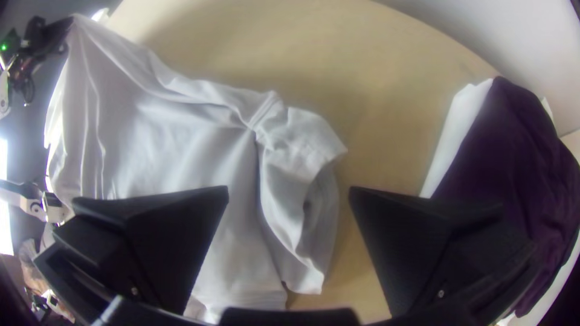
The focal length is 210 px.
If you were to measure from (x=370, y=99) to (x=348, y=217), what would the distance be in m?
0.112

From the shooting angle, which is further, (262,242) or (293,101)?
(293,101)

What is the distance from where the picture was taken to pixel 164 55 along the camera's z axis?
0.256 metres

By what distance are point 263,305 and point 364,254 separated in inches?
4.03

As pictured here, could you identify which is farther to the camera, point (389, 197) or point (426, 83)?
point (426, 83)

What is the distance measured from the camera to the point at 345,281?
0.512 feet

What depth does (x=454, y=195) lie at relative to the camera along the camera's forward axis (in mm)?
116

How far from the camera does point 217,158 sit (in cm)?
17.4

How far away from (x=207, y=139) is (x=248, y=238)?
0.310 feet

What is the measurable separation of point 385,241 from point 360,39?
0.682 feet

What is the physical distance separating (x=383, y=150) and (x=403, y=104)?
52 millimetres

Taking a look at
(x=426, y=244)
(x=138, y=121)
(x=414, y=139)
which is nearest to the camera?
(x=426, y=244)

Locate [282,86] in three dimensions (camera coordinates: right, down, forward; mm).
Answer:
(-8, -53, 208)

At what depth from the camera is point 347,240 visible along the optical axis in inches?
6.51

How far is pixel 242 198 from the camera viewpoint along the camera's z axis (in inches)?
6.22

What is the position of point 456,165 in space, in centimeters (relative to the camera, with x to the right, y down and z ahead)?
(13.4, 2.2, 12.7)

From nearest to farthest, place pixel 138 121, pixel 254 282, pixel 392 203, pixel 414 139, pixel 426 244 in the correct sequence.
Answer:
pixel 426 244, pixel 392 203, pixel 254 282, pixel 414 139, pixel 138 121

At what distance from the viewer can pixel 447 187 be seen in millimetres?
125

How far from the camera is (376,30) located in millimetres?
206

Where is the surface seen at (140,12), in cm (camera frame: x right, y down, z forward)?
(-35.1, -29.4, 32.1)

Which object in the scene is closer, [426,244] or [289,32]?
[426,244]

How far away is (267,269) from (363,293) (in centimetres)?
9.8

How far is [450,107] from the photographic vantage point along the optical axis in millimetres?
170
